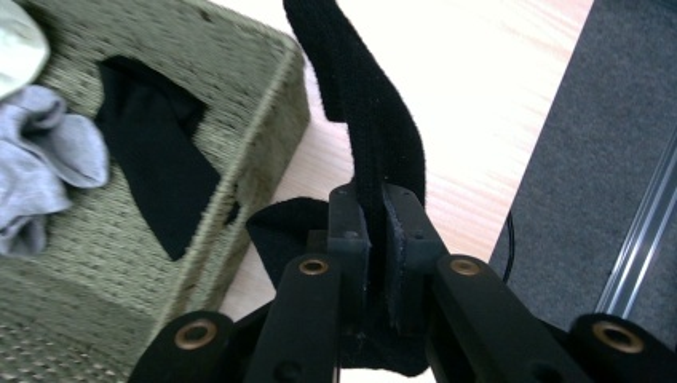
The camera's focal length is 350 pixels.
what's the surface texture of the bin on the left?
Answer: woven, with a ribbed weave
3.6 inches — is the basket at (264, 120) closer than that to the camera? True or false?
Answer: false
Estimate, in the real 3D scene, the distance from the black sock at (152, 144) to the point at (16, 229). [inches] A rough figure will do. Digits only.
Answer: 4
Is it more than 10 inches from the camera to the point at (300, 80)? True or false?
Answer: false
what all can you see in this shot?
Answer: A woven basket with black, grey and whitish fabric items in it, a black cloth item in a gripper, a pale wood surface, and a dark grey area with a metal strip.
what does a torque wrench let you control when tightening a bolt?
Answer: how much torque is applied
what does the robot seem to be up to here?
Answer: It seems to be moving sock-like cloth items into or out of a basket.
